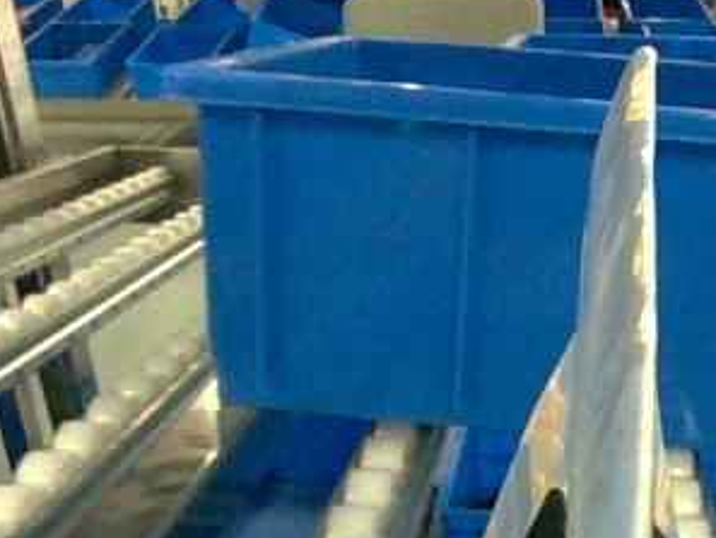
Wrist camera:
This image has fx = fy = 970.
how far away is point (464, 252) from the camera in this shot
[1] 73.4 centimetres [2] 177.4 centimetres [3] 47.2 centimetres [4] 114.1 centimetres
[3]

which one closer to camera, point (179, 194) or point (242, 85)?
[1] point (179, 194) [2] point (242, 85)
[2]

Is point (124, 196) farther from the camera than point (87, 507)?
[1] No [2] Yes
[2]

